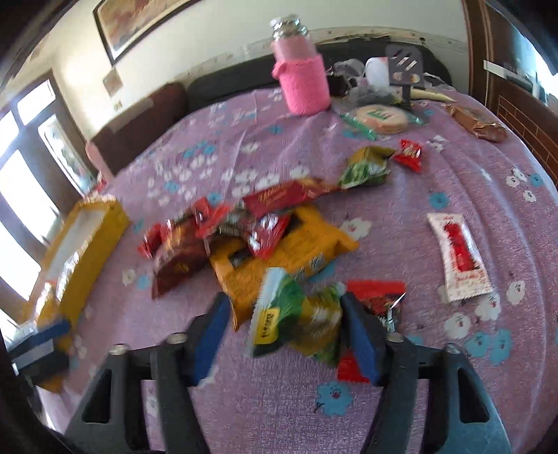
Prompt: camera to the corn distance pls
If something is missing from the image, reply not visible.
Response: not visible

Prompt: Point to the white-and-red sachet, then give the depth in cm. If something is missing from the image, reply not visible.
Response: (460, 258), 10.9cm

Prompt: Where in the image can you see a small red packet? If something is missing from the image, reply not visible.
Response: (410, 154)

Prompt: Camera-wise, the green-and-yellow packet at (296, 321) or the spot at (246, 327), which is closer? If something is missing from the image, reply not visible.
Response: The green-and-yellow packet at (296, 321)

